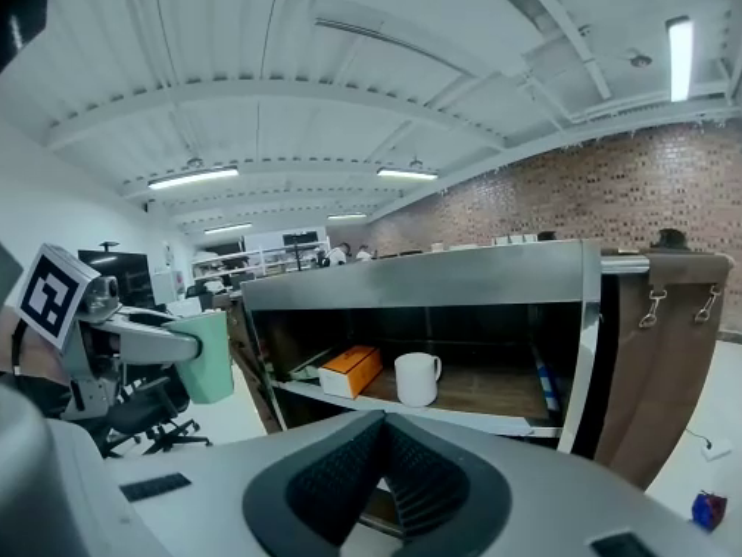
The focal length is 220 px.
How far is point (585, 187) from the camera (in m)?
2.207
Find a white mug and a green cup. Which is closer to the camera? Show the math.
White mug: pixel (415, 379), depth ~ 42.6 cm
Green cup: pixel (209, 358), depth ~ 18.4 cm
Depths: 18.4 < 42.6
Closer to the camera: green cup
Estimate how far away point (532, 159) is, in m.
2.668
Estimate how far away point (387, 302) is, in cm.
34.8
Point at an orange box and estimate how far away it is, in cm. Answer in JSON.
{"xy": [349, 370], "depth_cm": 48.6}
